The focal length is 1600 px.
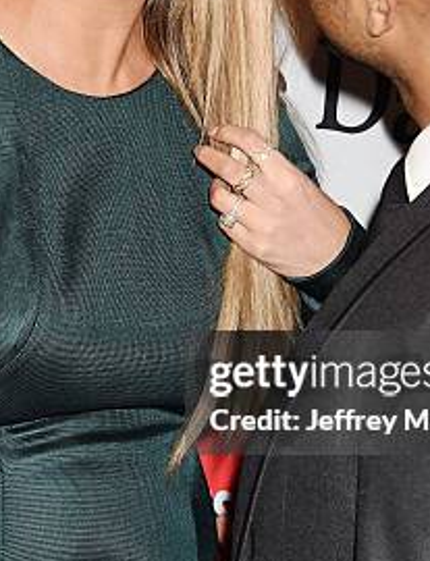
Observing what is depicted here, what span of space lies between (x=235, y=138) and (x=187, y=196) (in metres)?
0.09

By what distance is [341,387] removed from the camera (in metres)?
1.22

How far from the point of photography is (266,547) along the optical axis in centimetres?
130

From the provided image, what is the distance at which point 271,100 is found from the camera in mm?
1793

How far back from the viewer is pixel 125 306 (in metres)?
1.58

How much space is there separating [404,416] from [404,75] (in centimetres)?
32

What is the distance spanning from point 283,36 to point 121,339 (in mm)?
726

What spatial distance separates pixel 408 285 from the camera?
3.80 feet

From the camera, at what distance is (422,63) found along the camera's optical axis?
1275 mm

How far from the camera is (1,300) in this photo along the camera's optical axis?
1.51 m

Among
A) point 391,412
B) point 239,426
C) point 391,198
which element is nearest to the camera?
point 391,412

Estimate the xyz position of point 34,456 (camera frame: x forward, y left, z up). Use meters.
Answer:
(1.56, 0.17, -0.17)

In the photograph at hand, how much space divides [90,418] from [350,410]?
444mm

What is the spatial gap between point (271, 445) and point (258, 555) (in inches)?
3.5

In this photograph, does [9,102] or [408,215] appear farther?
[9,102]

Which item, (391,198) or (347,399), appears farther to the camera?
(391,198)

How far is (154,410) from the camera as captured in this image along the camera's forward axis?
5.39 ft

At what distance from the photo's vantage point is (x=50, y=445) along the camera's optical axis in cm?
157

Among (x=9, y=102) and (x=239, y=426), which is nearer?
(x=9, y=102)

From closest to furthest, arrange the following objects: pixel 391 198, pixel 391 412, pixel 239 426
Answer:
pixel 391 412
pixel 391 198
pixel 239 426

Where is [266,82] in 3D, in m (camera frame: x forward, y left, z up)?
(1.78, -0.06, 0.22)

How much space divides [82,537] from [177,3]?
607mm

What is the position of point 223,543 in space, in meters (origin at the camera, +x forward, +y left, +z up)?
(2.21, -0.01, -0.36)
